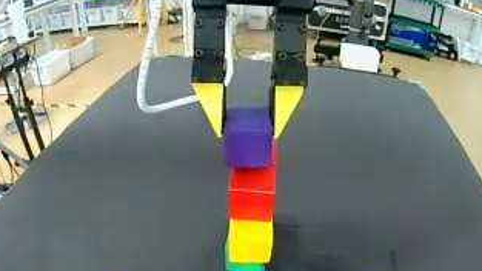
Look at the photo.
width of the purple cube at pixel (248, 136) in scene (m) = 0.030
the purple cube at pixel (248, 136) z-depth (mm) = 205
